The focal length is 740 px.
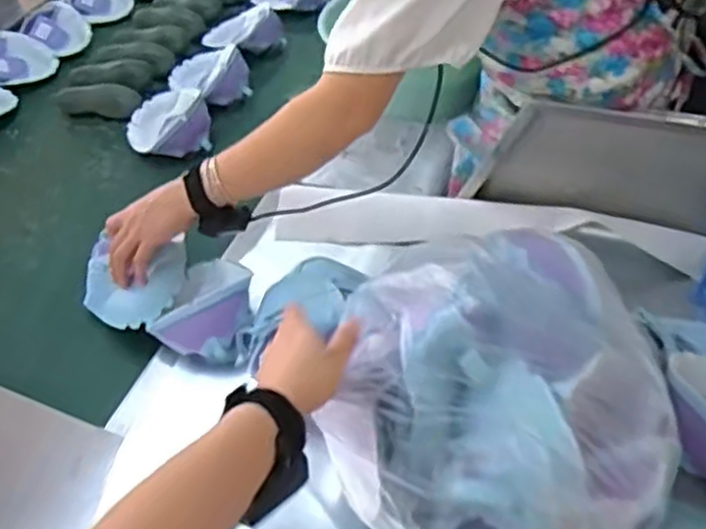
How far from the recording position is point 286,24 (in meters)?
1.496

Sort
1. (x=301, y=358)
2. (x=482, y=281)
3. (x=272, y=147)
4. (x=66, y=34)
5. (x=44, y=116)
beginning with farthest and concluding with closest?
1. (x=66, y=34)
2. (x=44, y=116)
3. (x=272, y=147)
4. (x=482, y=281)
5. (x=301, y=358)

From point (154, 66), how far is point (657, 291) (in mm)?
929

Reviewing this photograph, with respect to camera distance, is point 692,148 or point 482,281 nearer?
point 482,281

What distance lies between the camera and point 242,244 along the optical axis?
1024 millimetres

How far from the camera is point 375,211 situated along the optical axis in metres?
1.049

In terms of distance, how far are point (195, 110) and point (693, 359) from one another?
2.577 feet

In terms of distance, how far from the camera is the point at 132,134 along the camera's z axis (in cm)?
126.6

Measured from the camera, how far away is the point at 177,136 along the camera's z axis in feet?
3.860

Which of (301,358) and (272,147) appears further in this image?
(272,147)

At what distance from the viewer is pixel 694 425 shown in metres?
0.752

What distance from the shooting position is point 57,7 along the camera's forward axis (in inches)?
60.22

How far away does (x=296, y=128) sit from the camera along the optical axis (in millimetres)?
844

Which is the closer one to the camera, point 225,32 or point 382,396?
point 382,396

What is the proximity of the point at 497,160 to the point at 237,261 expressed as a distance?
1.210ft

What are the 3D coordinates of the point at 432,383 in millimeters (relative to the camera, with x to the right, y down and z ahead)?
(58, 93, 602)

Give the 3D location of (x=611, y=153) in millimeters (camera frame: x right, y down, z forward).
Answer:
(296, -132, 933)

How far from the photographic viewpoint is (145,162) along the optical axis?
4.046ft

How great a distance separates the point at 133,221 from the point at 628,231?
0.613 meters

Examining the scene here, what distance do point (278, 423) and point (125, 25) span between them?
132.0 cm

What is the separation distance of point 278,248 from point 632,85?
48.5cm

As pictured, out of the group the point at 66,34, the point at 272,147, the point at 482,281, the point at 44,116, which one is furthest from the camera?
the point at 66,34

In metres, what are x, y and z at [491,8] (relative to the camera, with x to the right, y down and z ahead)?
(0.143, -0.277, 0.824)
